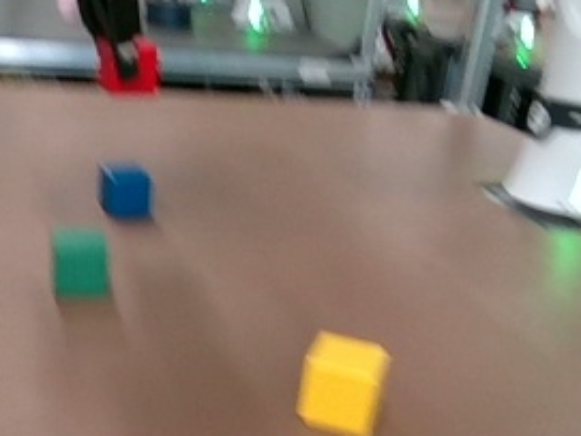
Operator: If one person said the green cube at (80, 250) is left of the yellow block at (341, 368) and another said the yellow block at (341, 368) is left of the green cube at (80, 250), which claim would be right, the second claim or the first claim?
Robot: The first claim
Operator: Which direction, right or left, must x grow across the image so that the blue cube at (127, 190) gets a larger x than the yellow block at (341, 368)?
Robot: Left
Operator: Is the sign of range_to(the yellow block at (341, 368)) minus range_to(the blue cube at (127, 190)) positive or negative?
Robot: Negative
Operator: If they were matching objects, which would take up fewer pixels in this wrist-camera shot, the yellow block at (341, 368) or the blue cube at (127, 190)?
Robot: The blue cube
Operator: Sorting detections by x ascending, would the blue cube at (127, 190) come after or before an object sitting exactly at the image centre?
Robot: Before
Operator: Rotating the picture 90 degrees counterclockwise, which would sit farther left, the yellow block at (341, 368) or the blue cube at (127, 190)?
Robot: The blue cube
